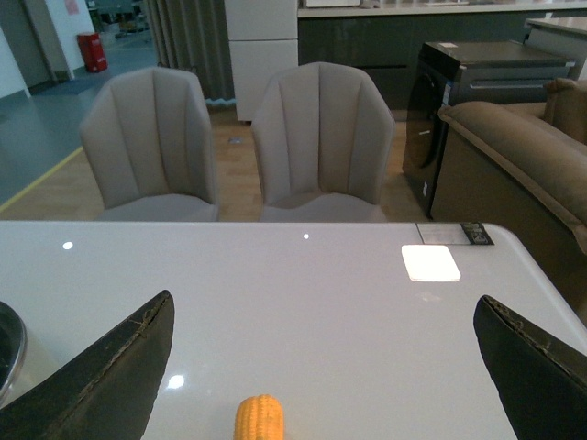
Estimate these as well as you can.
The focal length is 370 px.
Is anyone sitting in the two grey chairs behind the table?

No, both are empty.

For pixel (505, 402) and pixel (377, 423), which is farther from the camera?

Pixel (377, 423)

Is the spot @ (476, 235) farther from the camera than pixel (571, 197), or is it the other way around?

Pixel (571, 197)

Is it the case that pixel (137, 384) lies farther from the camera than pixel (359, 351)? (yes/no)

No

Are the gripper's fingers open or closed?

The gripper is open, with its two fingers spread wide apart.

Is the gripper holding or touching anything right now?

No, the gripper isn't holding or touching anything.

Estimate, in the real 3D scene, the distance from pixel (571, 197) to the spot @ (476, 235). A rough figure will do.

~0.46 m

